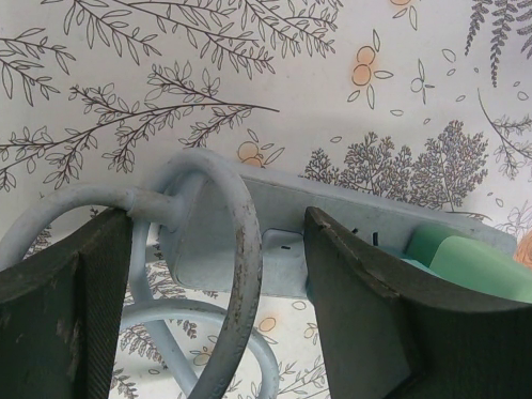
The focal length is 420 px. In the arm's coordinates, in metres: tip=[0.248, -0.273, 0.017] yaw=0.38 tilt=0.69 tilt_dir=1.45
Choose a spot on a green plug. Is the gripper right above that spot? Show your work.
Green plug: pixel (468, 267)
Spot straight below the gripper: (216, 214)
Gap right in the image: about 0.081 m
Gap up in the image: about -0.018 m
Image right, in the arm's axes = (cos(yaw), sin(yaw)) = (cos(0.38), sin(0.38)) = (0.929, 0.371)
Image up, in the arm's axes = (-sin(yaw), cos(yaw)) = (-0.371, 0.929)
Move = gap right * image right + gap up * image up = 0.081 * (0.929, 0.371) + (-0.018) * (-0.371, 0.929) = (0.082, 0.013) m
Goal = tip + move = (0.248, -0.273) + (0.082, 0.013) = (0.330, -0.260) m
Length of the move = sqrt(0.082^2 + 0.013^2) = 0.083 m
Lined up (within 0.02 m)? 0.083 >= 0.02, so no
